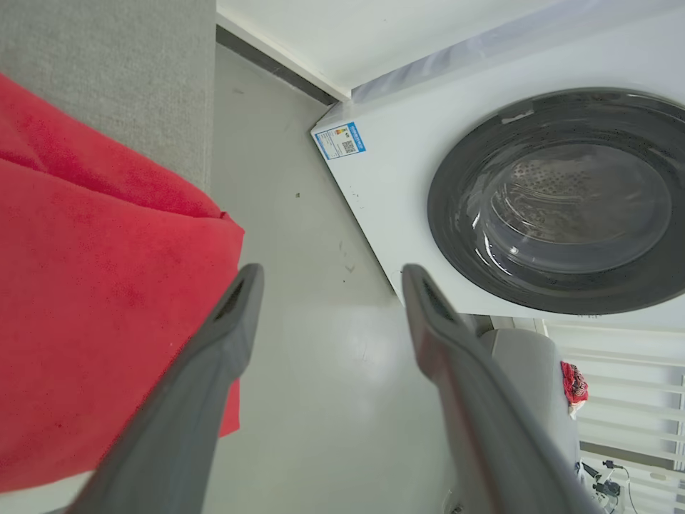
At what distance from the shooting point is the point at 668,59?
0.450 meters

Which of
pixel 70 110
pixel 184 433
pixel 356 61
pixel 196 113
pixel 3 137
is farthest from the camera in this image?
pixel 356 61

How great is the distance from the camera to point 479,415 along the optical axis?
0.068 metres

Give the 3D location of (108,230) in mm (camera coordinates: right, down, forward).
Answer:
(-107, -12, 155)

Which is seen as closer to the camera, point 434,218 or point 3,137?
point 3,137

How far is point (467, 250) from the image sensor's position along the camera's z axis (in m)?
0.781

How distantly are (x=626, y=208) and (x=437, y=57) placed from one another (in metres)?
0.420

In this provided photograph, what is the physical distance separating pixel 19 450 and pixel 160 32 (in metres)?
0.218

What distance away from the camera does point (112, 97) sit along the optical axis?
0.167 meters

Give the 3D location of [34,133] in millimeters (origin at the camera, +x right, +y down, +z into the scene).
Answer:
(-122, -49, 130)

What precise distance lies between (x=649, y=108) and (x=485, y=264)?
0.391m

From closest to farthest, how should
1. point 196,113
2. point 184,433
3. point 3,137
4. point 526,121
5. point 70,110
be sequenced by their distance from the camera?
point 184,433 → point 3,137 → point 70,110 → point 196,113 → point 526,121

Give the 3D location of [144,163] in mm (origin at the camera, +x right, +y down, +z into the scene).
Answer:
(-100, -48, 172)

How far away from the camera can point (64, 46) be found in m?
0.147

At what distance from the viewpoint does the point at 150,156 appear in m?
0.186

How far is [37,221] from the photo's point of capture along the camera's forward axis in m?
0.131

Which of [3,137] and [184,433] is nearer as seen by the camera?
[184,433]

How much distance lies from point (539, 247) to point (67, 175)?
0.786 metres

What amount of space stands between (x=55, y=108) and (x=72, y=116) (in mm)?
11

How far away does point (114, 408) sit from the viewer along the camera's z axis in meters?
0.158

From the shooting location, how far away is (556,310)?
0.763m

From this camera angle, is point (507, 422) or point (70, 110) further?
point (70, 110)
